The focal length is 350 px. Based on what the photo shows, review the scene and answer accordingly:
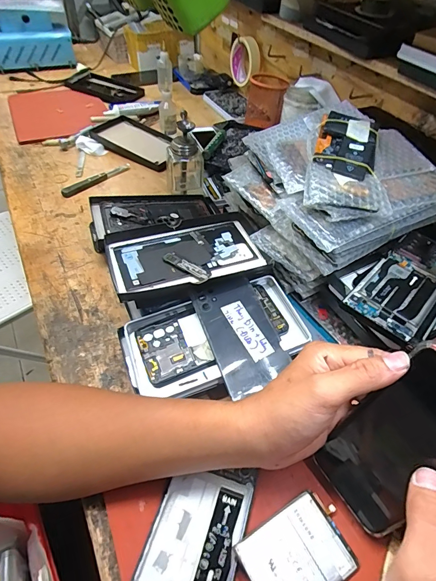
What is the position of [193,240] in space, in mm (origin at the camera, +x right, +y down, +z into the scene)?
(-31, -63, 445)

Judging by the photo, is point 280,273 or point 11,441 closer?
point 11,441

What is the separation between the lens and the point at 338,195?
34.6 centimetres

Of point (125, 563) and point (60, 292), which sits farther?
point (60, 292)

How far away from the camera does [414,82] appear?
0.446 m

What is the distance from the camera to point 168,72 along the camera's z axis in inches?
32.81

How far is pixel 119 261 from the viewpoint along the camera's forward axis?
16.40 inches

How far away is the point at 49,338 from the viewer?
39.0 cm

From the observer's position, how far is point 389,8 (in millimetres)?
481

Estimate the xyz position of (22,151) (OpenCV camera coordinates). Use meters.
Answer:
(-0.348, -0.248, 0.632)

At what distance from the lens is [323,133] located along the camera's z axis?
0.397 m

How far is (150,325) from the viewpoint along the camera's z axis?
15.48 inches

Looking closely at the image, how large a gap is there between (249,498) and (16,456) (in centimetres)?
18.5

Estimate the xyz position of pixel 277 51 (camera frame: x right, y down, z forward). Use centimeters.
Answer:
(11.7, -47.0, 69.6)

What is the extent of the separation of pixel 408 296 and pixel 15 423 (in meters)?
0.356

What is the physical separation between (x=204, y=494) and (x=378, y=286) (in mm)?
249

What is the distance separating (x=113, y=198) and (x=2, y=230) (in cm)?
55.1

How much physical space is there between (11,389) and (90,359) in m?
0.095

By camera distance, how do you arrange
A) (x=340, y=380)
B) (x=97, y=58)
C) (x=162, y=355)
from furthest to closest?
(x=97, y=58), (x=162, y=355), (x=340, y=380)

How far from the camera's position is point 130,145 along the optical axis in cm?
68.1

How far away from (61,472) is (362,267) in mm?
345

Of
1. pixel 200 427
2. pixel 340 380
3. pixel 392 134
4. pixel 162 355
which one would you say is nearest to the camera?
pixel 340 380

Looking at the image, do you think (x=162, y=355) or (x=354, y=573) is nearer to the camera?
(x=354, y=573)
